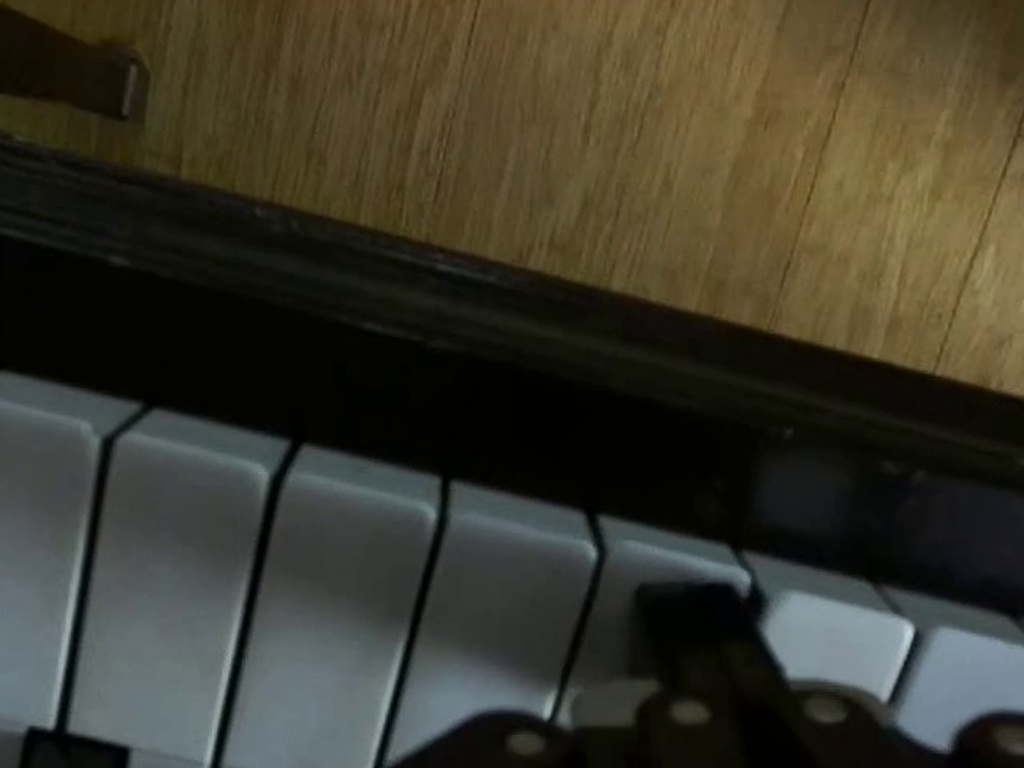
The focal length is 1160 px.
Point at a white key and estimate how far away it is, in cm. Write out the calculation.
Position in the image: (513, 569)
Edge pixels: (421, 620), (567, 656)
Size in pixels = √((567 − 421)² + (656 − 620)²) = 150 px
Real size ≈ 2.2 cm
Distance = focal length × real size ÷ size in pixels = 1160 × 2.2 ÷ 150 = 17.0 cm
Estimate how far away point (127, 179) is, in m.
0.199
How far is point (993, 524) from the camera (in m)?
0.182
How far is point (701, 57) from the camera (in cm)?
83.8
